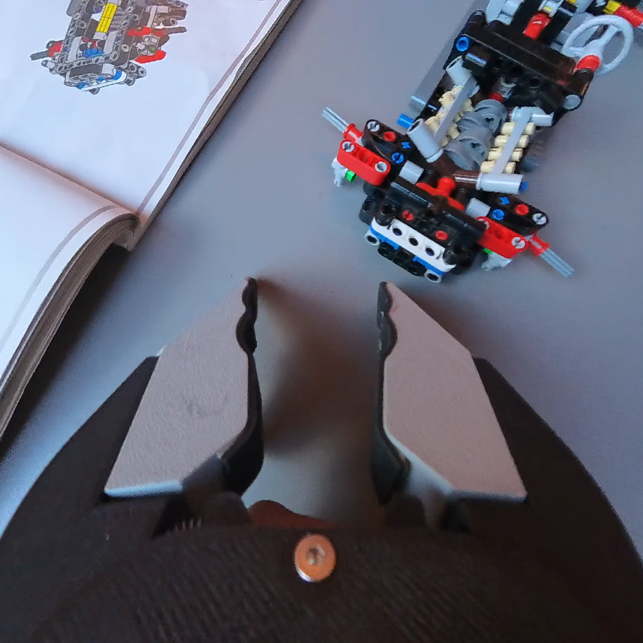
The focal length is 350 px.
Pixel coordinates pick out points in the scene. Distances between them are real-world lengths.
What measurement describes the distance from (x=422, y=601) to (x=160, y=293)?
0.465 ft

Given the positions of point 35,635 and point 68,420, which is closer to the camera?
point 35,635

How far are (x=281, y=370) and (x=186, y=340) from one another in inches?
2.22

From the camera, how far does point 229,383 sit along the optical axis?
0.277 ft

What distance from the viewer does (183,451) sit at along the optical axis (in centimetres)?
6.9

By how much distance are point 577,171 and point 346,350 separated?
0.530ft

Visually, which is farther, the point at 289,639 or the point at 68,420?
the point at 68,420

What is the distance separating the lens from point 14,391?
0.128 m

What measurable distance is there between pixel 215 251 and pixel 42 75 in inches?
4.87

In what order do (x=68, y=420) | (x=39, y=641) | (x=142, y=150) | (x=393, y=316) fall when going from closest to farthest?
1. (x=39, y=641)
2. (x=393, y=316)
3. (x=68, y=420)
4. (x=142, y=150)

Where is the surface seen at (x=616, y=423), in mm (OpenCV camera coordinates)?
(131, 45, 156)

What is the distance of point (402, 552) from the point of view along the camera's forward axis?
2.01 inches

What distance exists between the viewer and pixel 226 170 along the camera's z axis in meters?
0.166

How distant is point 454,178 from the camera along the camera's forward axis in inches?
5.88

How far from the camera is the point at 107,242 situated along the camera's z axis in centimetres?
13.9

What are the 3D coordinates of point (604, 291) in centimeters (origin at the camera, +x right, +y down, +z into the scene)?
(13.9, -1.5, 17.1)

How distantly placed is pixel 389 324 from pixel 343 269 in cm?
6.2

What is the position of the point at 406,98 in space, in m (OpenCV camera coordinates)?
(0.047, -0.122, 0.186)

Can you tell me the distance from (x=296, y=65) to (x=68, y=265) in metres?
0.154

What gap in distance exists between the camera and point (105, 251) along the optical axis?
15.2 centimetres

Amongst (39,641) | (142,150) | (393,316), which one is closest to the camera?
(39,641)

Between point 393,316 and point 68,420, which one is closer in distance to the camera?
point 393,316

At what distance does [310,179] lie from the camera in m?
0.169
